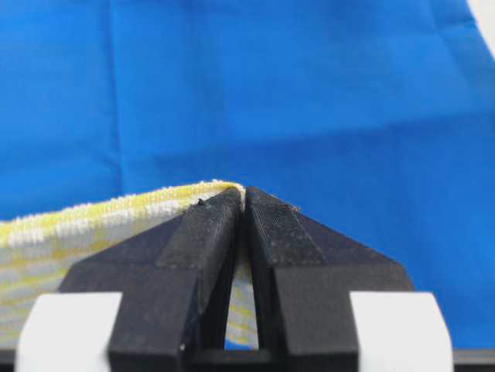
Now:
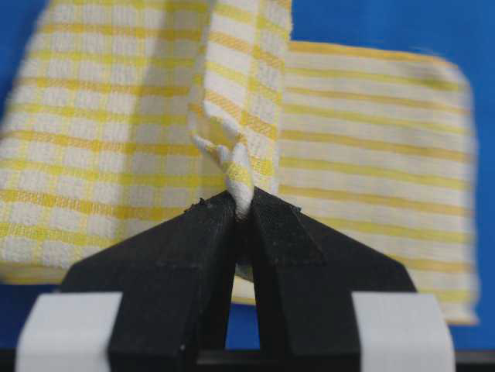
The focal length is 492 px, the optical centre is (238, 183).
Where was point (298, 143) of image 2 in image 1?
out of view
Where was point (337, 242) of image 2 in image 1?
on the gripper
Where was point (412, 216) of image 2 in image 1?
out of view
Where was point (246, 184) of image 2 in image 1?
moved
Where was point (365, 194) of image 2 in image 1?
out of view
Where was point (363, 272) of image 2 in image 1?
on the gripper
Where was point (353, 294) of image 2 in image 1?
on the gripper
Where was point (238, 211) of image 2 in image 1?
moved
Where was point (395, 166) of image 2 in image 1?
out of view
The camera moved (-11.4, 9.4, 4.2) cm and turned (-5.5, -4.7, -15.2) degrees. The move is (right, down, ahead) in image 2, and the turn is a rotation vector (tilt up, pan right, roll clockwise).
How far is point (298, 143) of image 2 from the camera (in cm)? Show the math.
In image 1: out of view, so can't triangulate
Depth by eye ~ 22.4 cm
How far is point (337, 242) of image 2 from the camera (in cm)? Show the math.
In image 1: it moves with the camera, so can't triangulate
Depth by eye ~ 10.4 cm
